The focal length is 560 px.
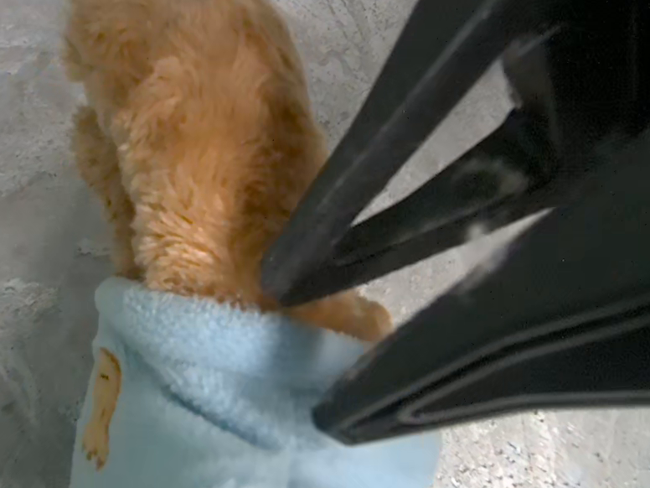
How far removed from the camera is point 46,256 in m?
0.256

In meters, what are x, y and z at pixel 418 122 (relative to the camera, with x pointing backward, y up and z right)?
(-0.094, 0.018, 0.014)

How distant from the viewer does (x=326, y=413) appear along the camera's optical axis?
0.301 feet

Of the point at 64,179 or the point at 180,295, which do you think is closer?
the point at 180,295

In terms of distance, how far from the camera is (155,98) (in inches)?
5.04

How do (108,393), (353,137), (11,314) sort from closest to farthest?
(353,137)
(108,393)
(11,314)

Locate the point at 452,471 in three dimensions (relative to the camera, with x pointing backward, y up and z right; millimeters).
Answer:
(-252, -92, 52)

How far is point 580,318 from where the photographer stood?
72 mm

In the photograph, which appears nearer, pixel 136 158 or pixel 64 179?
pixel 136 158

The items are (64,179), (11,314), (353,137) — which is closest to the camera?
(353,137)

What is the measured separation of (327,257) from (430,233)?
0.025 m

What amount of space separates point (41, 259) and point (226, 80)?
172 mm

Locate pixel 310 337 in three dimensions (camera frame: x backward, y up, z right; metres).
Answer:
(-0.113, -0.018, -0.004)

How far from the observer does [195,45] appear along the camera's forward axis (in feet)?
0.434

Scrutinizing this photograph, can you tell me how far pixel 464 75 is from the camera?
0.308 feet

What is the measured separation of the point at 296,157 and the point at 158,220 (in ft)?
0.117

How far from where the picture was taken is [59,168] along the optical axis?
0.907ft

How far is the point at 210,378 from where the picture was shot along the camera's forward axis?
0.107 metres

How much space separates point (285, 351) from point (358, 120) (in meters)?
0.043

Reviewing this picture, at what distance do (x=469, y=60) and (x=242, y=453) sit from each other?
0.230ft

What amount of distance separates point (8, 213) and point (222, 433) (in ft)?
0.716

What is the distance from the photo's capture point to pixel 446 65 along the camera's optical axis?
9.1 centimetres

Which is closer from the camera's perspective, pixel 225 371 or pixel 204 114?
pixel 225 371
